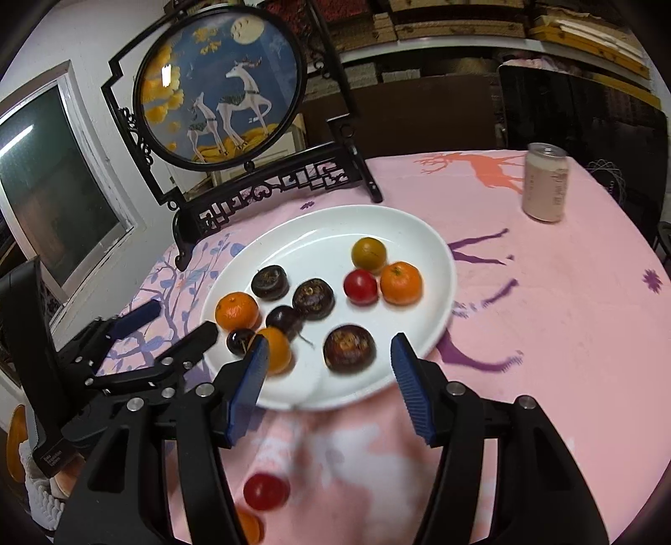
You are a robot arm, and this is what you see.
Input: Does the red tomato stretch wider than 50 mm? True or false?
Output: false
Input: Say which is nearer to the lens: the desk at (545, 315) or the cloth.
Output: the cloth
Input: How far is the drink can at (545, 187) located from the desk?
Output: 157 mm
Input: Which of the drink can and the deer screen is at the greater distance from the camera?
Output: the deer screen
